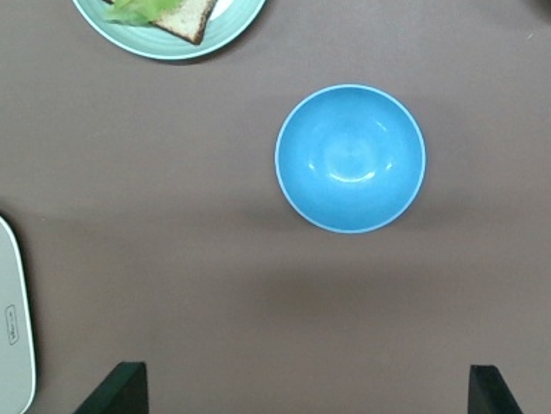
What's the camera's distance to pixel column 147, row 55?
Close to 52.7cm.
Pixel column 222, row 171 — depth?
About 56.2cm from the camera.
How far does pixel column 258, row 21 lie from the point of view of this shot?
Approximately 52.9cm.
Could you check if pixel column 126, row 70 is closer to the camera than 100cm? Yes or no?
yes
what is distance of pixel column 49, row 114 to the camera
Its depth is about 57.4cm.
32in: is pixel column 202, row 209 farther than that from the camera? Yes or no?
no
